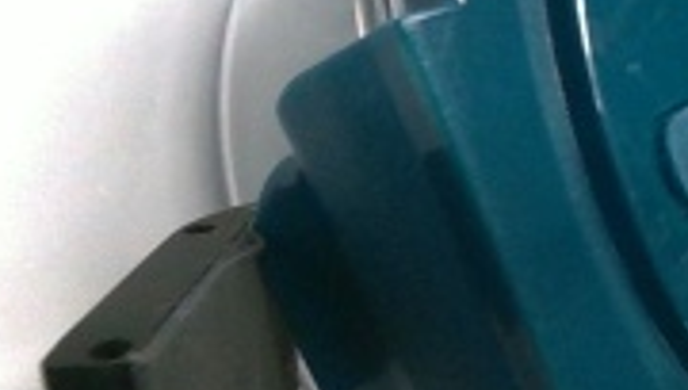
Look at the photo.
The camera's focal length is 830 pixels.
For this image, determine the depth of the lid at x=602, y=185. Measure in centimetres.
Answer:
Approx. 8.2 centimetres.
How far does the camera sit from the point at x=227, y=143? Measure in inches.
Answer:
Approx. 5.6 inches.
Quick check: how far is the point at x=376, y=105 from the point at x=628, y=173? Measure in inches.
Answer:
Approx. 1.2 inches.
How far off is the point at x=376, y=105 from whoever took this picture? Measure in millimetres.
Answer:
Approx. 71 millimetres.
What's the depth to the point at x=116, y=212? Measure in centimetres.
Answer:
Approx. 12.7 centimetres.
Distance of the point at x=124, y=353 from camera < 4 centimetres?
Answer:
No.
